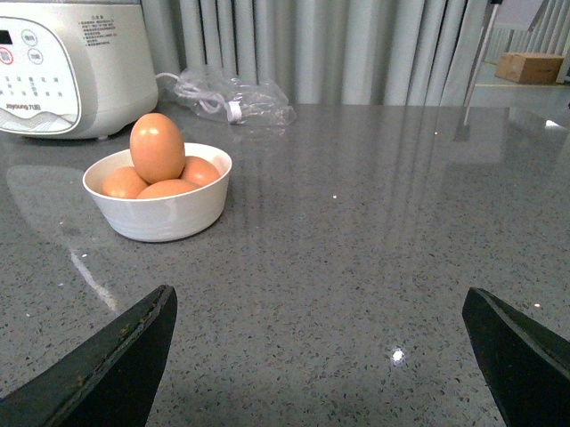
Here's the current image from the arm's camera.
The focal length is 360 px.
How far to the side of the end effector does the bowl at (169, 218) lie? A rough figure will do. Left 4 inches.
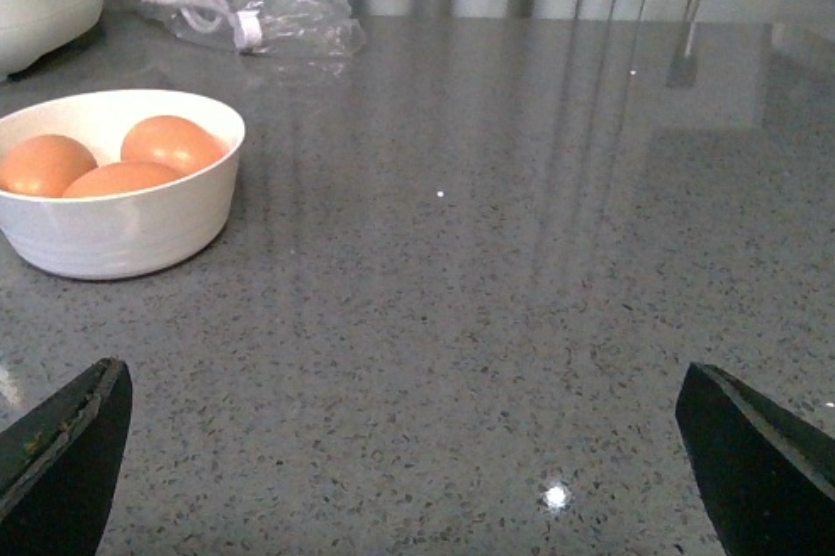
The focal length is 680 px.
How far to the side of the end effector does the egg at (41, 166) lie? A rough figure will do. Left 5 inches.
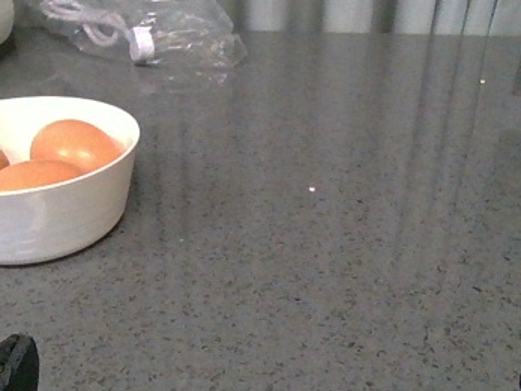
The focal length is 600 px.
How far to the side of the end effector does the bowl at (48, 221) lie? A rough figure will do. Left 3 inches.
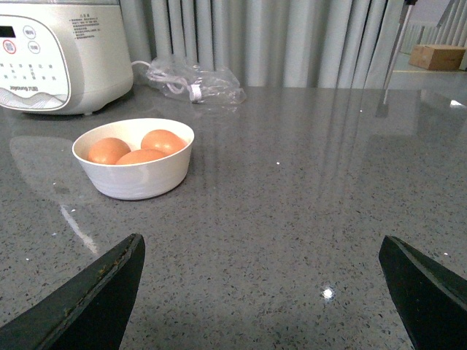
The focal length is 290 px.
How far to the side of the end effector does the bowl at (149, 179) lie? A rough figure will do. Left 3 inches.
